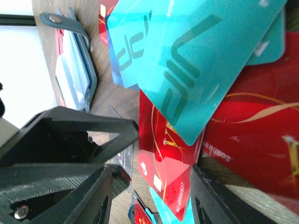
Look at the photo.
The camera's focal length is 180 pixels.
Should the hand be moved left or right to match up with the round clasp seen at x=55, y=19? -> left
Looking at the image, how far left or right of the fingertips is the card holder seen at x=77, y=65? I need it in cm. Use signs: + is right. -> -8.9
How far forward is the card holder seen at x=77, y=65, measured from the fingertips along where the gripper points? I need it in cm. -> 14.9
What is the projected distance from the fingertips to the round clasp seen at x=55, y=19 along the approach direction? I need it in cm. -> 10.9
